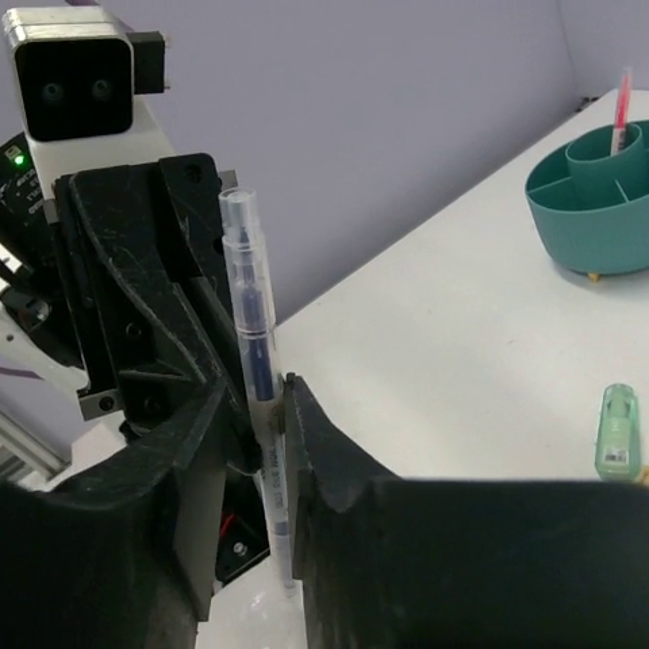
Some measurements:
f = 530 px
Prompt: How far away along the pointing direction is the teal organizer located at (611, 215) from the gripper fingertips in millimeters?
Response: That'd be 290 millimeters.

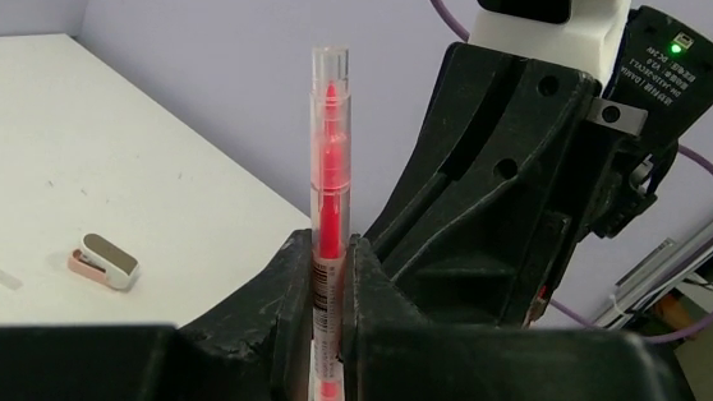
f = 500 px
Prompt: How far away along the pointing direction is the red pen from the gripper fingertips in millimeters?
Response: That'd be 7 millimeters.

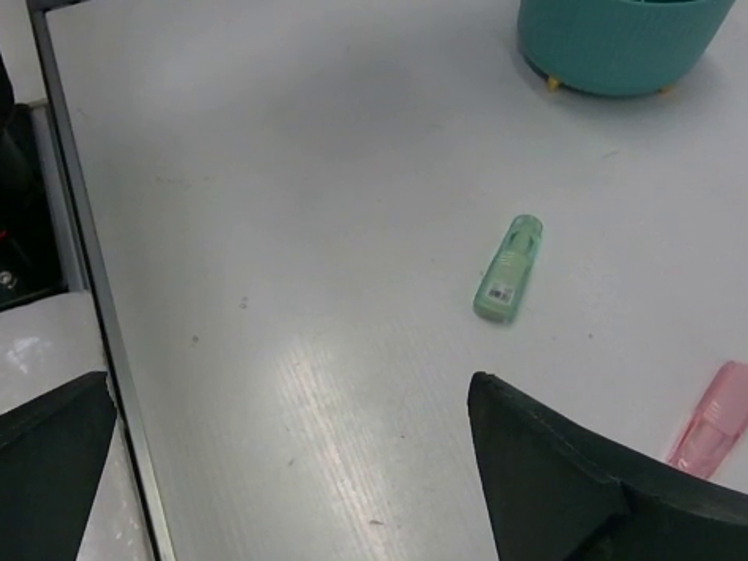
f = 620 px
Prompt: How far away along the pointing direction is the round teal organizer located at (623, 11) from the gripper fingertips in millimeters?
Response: That'd be 340 millimeters.

